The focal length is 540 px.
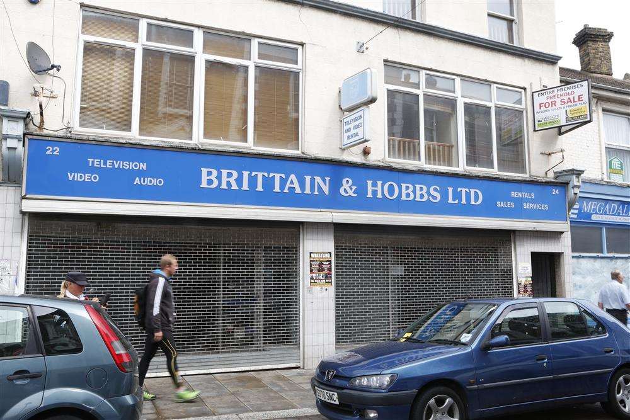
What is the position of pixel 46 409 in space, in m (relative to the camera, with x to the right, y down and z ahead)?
(-2.07, 1.55, 4.15)

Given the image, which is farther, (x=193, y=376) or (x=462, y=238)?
(x=462, y=238)

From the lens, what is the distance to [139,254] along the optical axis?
29.5 ft

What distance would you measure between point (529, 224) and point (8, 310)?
10.7m

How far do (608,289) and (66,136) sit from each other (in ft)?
33.8

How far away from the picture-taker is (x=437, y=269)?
11.6 meters

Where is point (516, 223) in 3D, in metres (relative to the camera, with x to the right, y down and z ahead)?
(4.49, 0.31, 11.92)

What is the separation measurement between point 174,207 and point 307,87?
3.58 meters

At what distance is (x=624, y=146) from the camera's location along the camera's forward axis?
1447 centimetres

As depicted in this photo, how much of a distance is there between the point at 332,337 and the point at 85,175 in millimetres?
5190

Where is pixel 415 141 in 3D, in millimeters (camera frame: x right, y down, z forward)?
(2185, -1479, 11656)

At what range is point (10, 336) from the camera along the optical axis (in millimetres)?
4254

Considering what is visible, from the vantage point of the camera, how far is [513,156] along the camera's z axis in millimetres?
12828

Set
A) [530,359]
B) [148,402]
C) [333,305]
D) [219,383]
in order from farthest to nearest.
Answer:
[333,305]
[219,383]
[148,402]
[530,359]

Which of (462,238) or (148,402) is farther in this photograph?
(462,238)

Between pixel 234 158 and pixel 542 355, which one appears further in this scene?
pixel 234 158

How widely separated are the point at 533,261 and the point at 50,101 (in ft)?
36.5

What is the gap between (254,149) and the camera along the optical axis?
9.95 meters

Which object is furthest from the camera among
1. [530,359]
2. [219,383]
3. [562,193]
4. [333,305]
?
[562,193]

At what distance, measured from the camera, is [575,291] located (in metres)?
13.0

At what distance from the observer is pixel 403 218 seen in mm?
10758

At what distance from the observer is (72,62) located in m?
8.70

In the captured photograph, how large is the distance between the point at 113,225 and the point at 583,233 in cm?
1108
